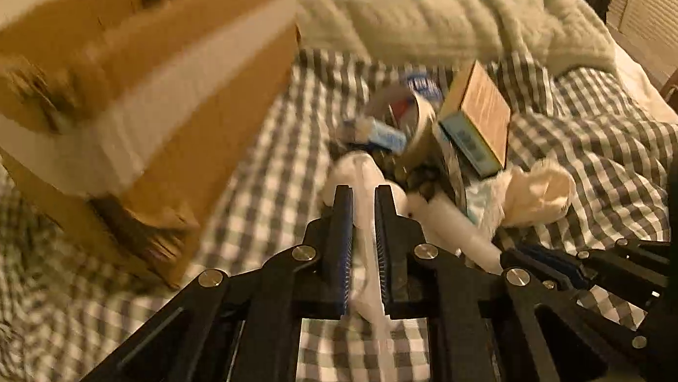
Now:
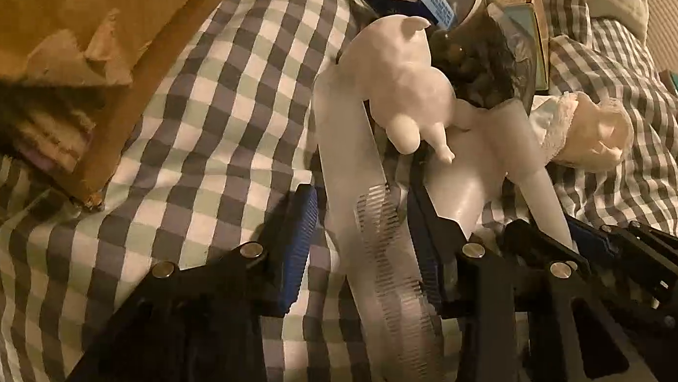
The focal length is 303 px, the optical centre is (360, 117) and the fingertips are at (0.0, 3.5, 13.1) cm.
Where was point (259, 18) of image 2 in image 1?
[264, 175]
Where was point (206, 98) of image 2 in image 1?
[238, 228]
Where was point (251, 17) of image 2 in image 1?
[259, 175]
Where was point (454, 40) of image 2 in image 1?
[401, 163]
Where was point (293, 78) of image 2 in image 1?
[293, 210]
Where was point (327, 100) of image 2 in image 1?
[318, 219]
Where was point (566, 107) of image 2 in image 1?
[497, 185]
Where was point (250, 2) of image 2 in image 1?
[258, 163]
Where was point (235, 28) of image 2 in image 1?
[250, 184]
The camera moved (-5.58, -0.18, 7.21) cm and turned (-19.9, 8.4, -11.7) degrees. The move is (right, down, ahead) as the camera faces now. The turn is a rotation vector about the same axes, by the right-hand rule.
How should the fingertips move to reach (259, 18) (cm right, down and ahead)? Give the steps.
Match in image 1: (264, 175)
Lens distortion: small
With the camera's turn undone = (264, 175) rotated by (19.9, -8.4, 11.7) degrees = (212, 42)
Disparity in x = 212 - 259 = -47 px
Pixels from centre = 212 - 360 = -148 px
Depth = (focal length × move right - pixels from centre × move ahead) / disparity = (303 × (-5.58) - (-148) × 7.21) / (-47) = (-1690.74 - (-1067.08)) / (-47) = -623.66 / (-47) = 13.3 cm
Right of the camera ≈ -4.7 cm
Down from the camera ≈ -4.7 cm
Offset = (right, down, depth) - fingertips = (-4.7, -4.7, 13.3) - (0.0, 3.5, 13.1) = (-4.7, -8.2, 0.2) cm
Between the fingers? no
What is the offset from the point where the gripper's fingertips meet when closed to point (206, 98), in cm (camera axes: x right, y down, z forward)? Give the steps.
Match in image 1: (238, 228)
Lens distortion: too large to triangulate
Estimated depth ≈ 11.1 cm
Right of the camera ≈ -6.2 cm
Down from the camera ≈ -0.8 cm
Offset = (right, down, depth) - fingertips = (-6.2, -0.8, 11.1) - (0.0, 3.5, 13.1) = (-6.2, -4.3, -2.0) cm
Between the fingers? no
